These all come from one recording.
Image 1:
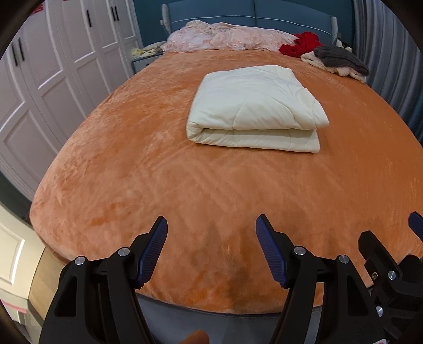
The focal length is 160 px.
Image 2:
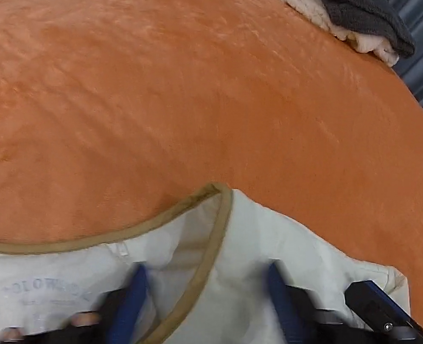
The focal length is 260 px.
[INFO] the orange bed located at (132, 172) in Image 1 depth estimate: 29.0 cm.
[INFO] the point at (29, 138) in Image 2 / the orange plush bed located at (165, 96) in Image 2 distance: 10.3 cm.
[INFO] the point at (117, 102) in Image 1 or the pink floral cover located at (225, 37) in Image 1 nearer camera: The point at (117, 102) in Image 1.
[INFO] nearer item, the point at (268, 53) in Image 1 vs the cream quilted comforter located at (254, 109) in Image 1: The cream quilted comforter located at (254, 109) in Image 1.
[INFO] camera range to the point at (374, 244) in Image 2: 20.1 cm.
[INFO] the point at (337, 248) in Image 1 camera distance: 17.3 cm.
